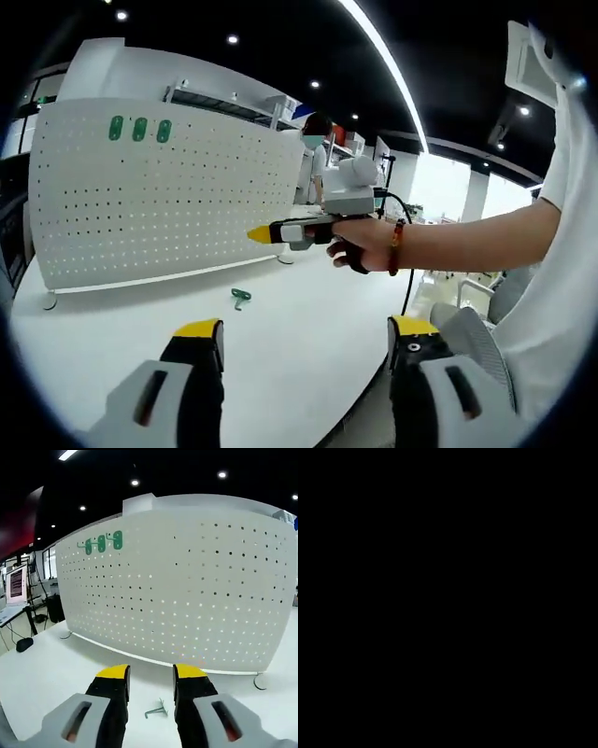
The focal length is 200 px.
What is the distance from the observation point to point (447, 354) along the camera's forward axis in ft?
0.186

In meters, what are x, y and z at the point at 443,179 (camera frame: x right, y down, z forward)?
(3.928, -1.359, 4.378)

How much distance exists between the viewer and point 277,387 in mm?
202

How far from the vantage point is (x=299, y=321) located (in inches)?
14.01

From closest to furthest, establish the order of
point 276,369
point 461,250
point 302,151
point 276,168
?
1. point 461,250
2. point 276,369
3. point 276,168
4. point 302,151

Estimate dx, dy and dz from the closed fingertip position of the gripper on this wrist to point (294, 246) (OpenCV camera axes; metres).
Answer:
(-0.010, -0.025, 0.154)

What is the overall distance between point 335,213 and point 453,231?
15.0 centimetres

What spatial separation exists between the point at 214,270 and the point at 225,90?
298.0cm

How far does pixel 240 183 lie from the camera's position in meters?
0.442

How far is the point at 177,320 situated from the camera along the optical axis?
10.45 inches

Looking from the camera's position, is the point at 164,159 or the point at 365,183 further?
the point at 164,159

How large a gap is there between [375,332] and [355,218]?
0.880 ft

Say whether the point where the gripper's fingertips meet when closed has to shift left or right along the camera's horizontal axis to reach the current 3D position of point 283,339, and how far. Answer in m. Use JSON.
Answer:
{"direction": "left", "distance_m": 0.031}

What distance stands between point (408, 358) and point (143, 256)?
0.447 m

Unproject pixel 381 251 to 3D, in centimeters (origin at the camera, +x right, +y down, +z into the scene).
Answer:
(9.1, 2.6, 21.5)

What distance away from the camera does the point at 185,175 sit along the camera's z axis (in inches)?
13.19

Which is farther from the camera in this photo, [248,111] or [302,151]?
[248,111]

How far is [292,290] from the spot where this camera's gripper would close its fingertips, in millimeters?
349

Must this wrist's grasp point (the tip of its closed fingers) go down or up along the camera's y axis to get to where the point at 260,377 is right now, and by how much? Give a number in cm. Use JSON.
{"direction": "down", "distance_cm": 15.9}

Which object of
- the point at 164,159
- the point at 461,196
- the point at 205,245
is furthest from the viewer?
the point at 461,196

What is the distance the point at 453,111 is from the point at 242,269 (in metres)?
4.280

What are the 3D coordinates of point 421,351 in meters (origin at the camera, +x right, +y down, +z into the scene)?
(0.055, 0.057, 0.066)

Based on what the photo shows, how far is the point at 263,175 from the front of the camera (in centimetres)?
48.7

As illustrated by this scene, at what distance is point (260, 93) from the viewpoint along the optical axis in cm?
274.1

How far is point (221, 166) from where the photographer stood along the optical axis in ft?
1.284

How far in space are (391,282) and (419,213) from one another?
139.60 inches

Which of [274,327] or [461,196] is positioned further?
[461,196]
